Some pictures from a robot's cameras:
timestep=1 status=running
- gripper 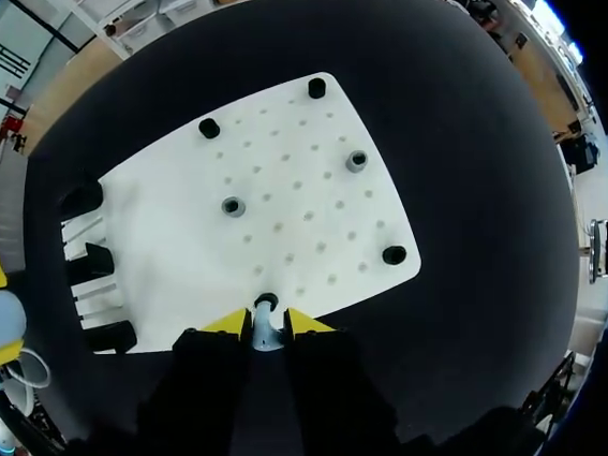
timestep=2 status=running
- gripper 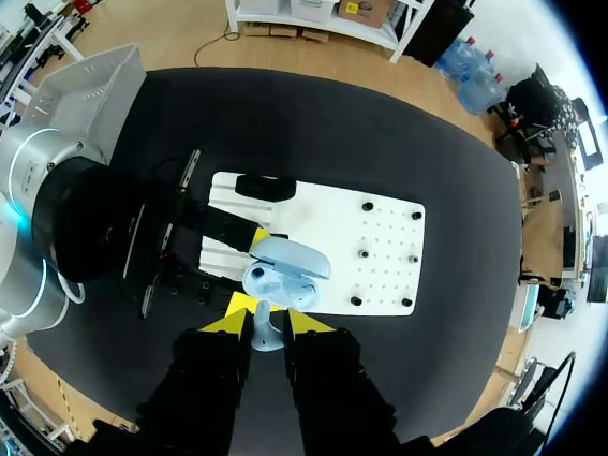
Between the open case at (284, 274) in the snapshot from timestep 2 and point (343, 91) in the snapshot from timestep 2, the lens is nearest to the open case at (284, 274) in the snapshot from timestep 2.
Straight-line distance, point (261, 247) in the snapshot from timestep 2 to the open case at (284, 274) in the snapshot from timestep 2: 0.026 m.
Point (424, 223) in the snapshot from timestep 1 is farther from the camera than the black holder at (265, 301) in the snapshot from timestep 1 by 0.022 m.
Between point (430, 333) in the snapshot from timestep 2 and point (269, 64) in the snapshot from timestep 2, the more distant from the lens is point (269, 64) in the snapshot from timestep 2.
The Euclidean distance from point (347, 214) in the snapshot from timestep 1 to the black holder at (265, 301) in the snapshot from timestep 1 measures 0.069 m.
